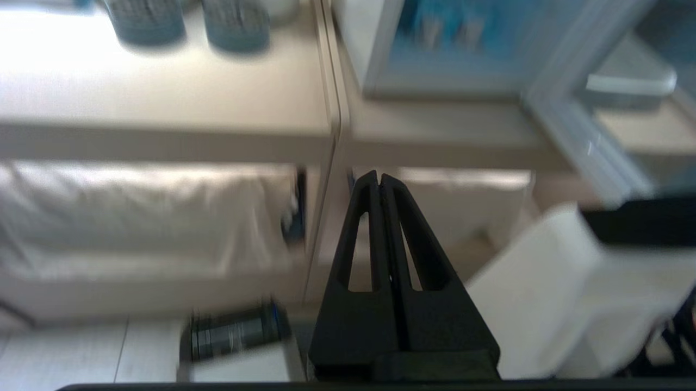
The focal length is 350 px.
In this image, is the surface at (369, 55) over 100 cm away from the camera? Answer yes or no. no
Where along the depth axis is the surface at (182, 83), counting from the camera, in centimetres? 59.6 cm
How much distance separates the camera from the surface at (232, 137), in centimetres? 56.3 cm
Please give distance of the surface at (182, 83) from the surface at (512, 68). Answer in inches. 24.8 in
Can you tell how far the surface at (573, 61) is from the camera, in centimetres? 60.8 cm
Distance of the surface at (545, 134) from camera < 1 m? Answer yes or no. yes
